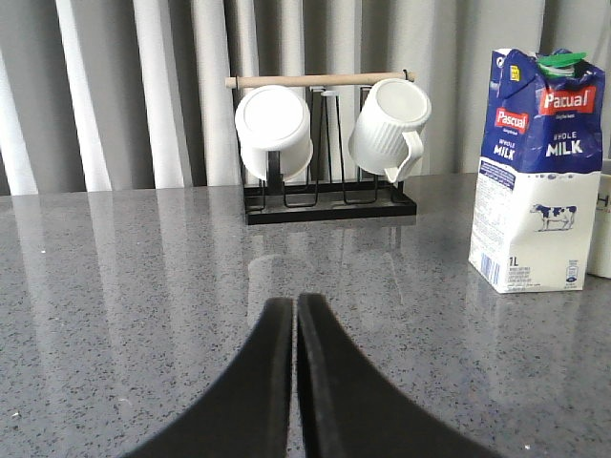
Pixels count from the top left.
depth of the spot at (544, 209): 0.375 meters
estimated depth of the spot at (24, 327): 0.372 meters
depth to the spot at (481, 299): 0.400 meters
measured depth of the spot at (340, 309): 0.389 meters
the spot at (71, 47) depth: 0.678 meters
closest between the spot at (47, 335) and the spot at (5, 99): The spot at (47, 335)
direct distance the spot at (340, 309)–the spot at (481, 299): 0.122 meters
